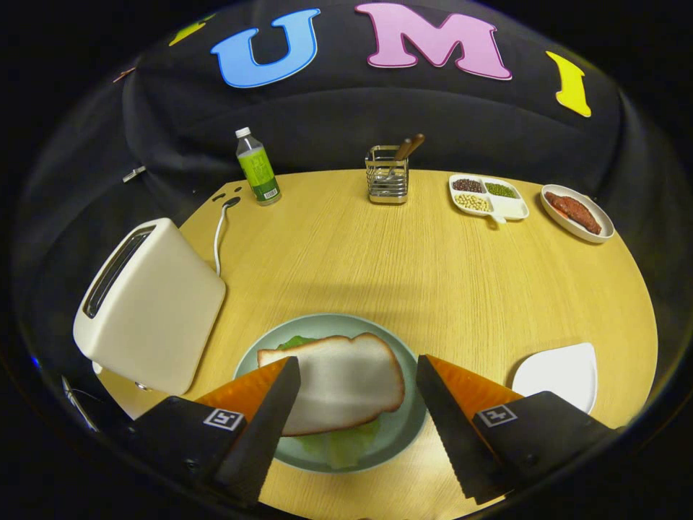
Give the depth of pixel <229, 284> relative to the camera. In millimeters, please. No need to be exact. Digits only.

342

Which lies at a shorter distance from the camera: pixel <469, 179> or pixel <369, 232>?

pixel <369, 232>

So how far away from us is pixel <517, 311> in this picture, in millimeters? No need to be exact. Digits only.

234

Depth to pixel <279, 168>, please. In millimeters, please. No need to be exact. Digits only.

666

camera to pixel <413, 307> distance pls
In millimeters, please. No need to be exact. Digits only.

270

